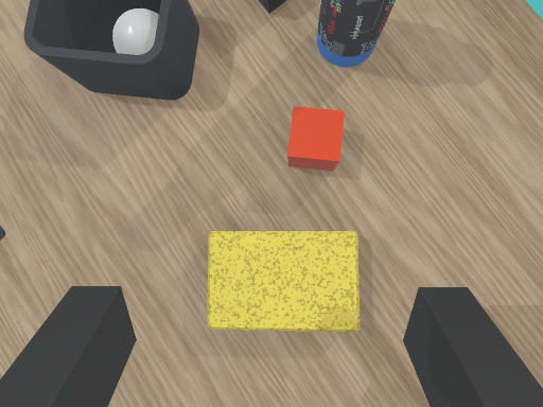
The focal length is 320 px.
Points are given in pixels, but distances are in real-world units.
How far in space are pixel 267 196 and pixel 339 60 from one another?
114 millimetres

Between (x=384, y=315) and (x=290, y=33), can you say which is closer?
(x=384, y=315)

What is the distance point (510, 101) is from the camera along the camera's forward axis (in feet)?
0.781

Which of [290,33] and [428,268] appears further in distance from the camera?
[290,33]

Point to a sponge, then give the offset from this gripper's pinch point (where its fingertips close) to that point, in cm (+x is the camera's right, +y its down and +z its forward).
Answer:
(283, 281), offset (0.8, 2.2, 12.3)

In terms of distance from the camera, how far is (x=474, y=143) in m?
0.237

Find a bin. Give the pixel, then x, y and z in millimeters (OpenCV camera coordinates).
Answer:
(94,33), at (-142, -137, 262)

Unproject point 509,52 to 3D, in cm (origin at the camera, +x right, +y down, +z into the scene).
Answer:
(17.7, -11.2, 24.1)

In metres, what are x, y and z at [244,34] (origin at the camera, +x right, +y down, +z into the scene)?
(-0.021, -0.134, 0.257)

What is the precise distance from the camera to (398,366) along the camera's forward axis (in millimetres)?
228

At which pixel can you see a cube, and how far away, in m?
(315, 138), 0.211 m

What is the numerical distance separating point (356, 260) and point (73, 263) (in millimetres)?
211

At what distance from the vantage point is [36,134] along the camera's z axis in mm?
261

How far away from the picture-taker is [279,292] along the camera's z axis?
21.2 cm

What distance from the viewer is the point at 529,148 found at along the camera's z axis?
0.769 feet

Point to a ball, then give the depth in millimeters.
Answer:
(135, 32), 214 millimeters

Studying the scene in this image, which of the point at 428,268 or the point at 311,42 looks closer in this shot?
the point at 428,268

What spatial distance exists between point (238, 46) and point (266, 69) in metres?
0.030

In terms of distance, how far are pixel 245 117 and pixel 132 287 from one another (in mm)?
156

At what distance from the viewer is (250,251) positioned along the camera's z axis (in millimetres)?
216

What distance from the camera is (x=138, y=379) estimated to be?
0.239 meters
